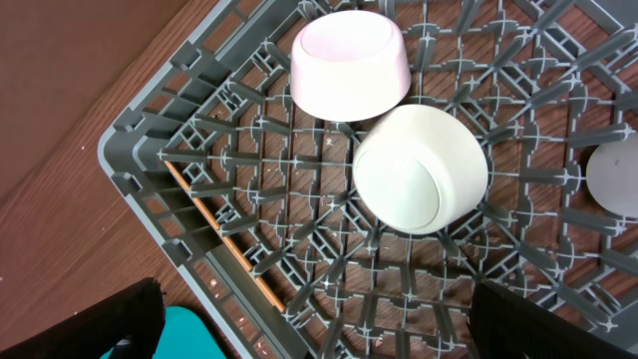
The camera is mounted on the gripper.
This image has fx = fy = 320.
> Suppose a toy car drives from the white bowl at pixel 420,165 straight to the photo's left side. Does it have to cross the middle of the photo?
[1] no
[2] yes
[2] yes
> Suppose the left side of the image were blacked out. Would the white bowl at pixel 420,165 be hidden?
[1] yes
[2] no
[2] no
